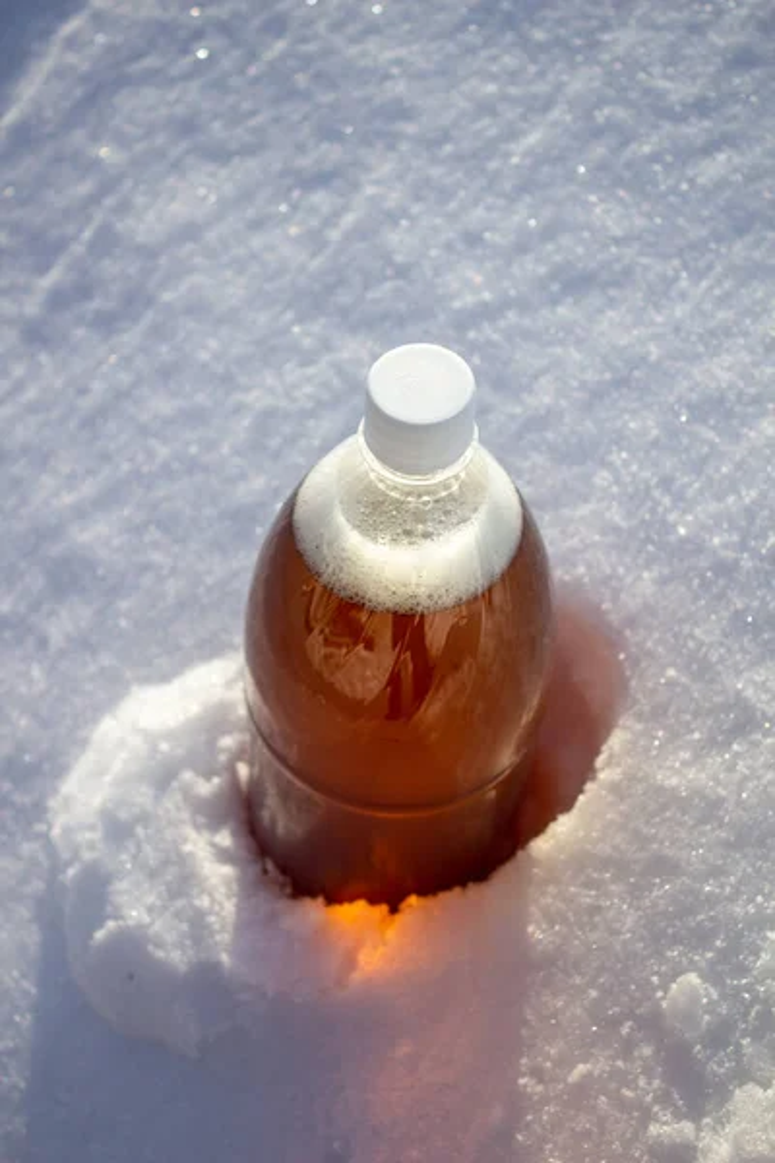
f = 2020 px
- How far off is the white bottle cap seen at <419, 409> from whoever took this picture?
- 55.8 cm
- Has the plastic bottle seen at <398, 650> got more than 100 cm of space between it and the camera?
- no
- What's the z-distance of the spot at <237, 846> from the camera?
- 67.0 cm
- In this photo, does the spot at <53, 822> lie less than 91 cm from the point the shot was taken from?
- yes
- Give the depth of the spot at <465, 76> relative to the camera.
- 80.1 cm
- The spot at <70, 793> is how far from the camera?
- 67.9 cm
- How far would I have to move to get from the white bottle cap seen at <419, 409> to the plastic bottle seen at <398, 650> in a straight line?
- 7.6 cm
